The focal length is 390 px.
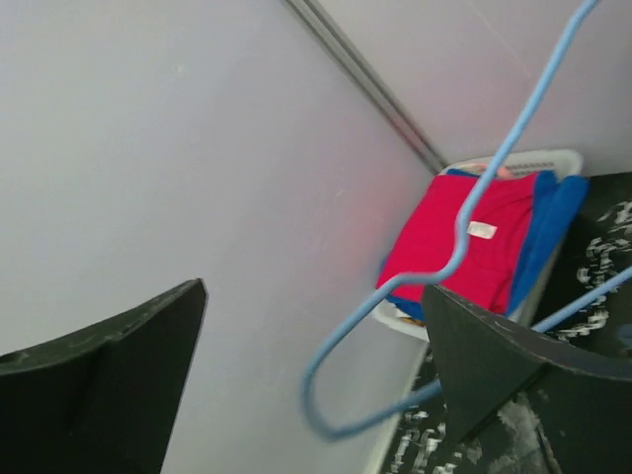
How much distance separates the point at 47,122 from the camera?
427 mm

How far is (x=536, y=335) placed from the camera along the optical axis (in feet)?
0.306

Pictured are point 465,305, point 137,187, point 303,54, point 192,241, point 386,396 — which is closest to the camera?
point 465,305

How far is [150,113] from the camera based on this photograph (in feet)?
1.602

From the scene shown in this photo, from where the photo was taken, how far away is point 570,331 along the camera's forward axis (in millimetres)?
535

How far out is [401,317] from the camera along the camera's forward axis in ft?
2.146

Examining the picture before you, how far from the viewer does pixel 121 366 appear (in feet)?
0.286

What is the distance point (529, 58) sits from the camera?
1.698 feet

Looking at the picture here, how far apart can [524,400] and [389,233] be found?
65.4cm

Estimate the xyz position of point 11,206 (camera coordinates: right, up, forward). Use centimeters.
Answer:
(-33.0, 3.6, 41.0)

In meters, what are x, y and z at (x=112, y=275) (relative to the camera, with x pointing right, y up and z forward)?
(-0.250, -0.042, 0.466)

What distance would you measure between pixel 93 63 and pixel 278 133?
0.254 meters

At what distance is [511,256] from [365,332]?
0.916 ft

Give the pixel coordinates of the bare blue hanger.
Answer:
(460, 235)

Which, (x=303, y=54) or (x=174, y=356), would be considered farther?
(x=303, y=54)

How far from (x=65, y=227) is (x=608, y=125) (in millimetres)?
737

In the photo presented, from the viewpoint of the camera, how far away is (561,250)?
611 mm

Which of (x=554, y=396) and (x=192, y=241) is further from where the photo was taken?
(x=192, y=241)
